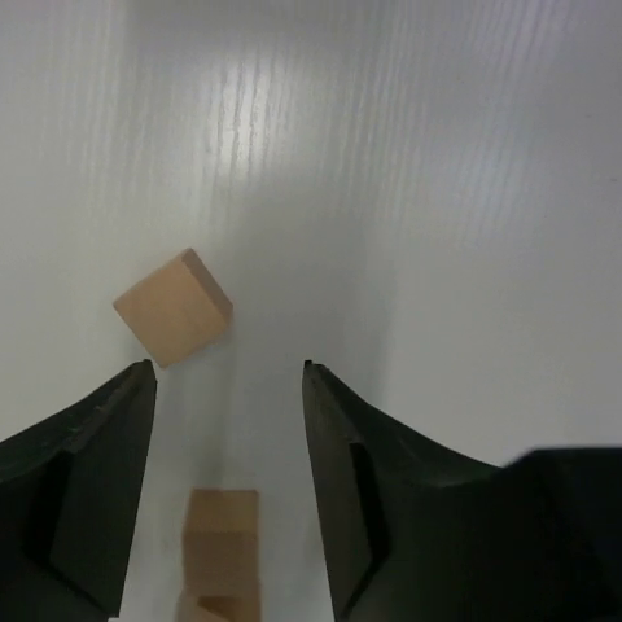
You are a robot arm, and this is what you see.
How far do the arm's fingertips sit from the plain tan wooden cube at (179, 310)? [cm] Spell it out.
=> Three centimetres
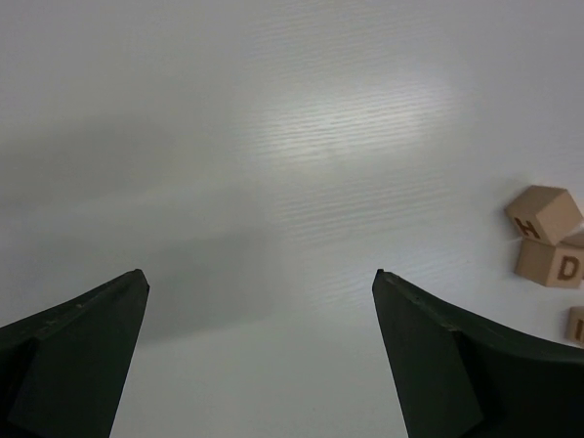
How far do the arm's fingertips sit from the plain tan wooden cube at (543, 213)? [cm] Spell it out.
=> Twenty-two centimetres
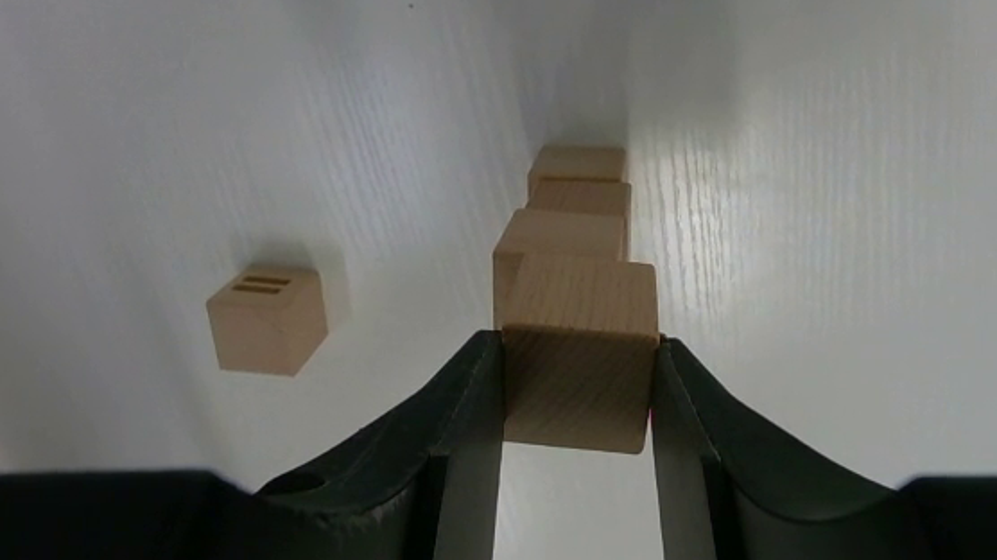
How far do the arm's fingertips sit from the smaller-looking block at (269, 315)? [cm] Spell it out.
=> Fifteen centimetres
